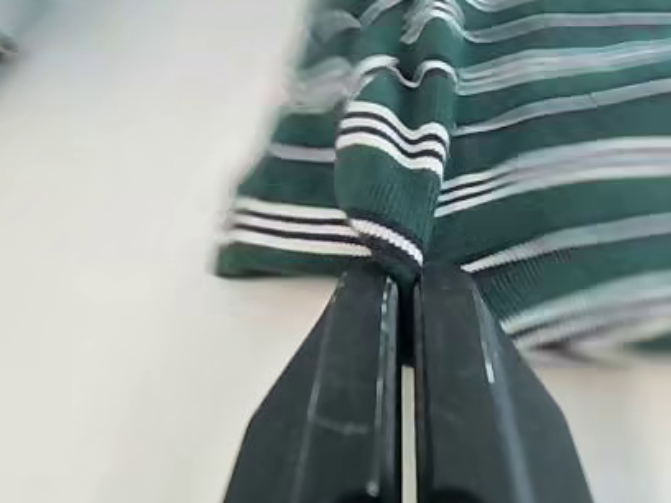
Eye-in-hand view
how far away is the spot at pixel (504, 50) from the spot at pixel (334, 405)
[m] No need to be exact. 0.13 m
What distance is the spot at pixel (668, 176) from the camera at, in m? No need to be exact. 0.11 m
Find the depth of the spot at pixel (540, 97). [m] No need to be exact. 0.13 m
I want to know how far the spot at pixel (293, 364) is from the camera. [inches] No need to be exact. 3 in
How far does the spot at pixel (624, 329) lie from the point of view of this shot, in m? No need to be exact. 0.10 m
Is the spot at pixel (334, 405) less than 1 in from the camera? no
